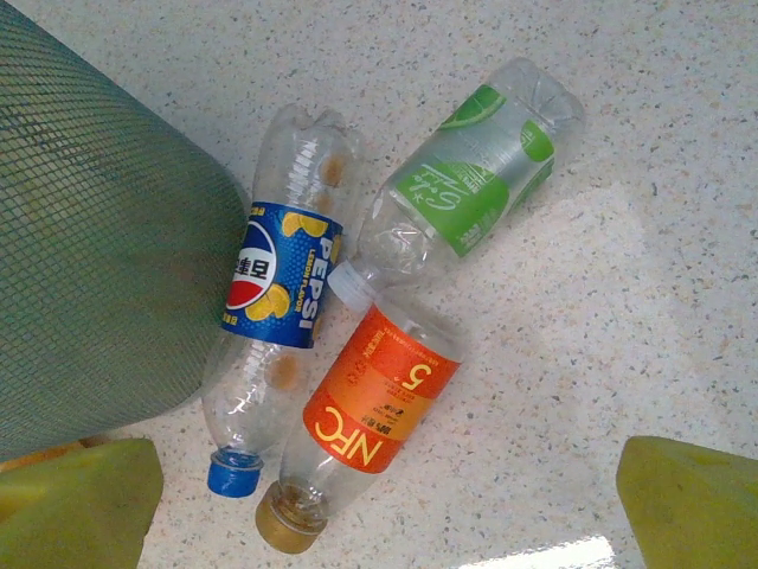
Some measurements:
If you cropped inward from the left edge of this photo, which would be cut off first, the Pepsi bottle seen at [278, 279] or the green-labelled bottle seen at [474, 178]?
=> The Pepsi bottle
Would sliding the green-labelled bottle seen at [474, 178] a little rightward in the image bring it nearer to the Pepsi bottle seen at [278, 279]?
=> No
